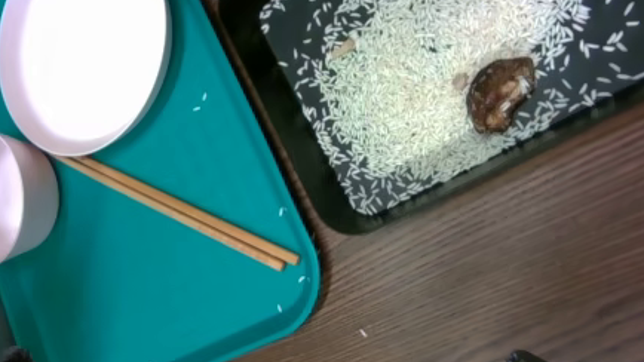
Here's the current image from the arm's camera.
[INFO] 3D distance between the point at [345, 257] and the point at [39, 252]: 288 millimetres
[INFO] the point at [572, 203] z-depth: 280 millimetres
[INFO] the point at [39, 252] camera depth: 412 millimetres
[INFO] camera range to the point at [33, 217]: 367 millimetres
